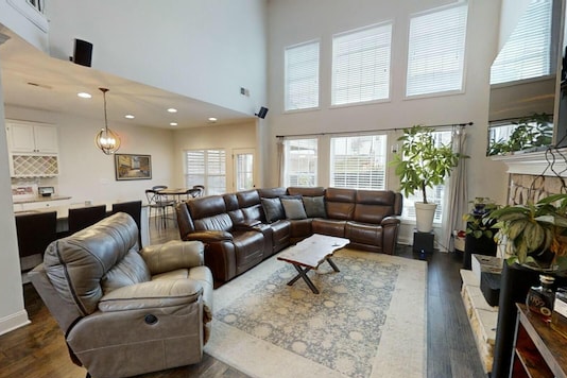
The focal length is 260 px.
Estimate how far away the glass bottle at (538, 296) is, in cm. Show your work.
Opposite edges: (545, 274), (545, 318)
True span ≈ 21.5 cm
Apparent span = 318 − 274 = 44 px
Distance from the camera = focal length × true span / apparent span = 260 × 21.5 / 44 = 127.0 cm
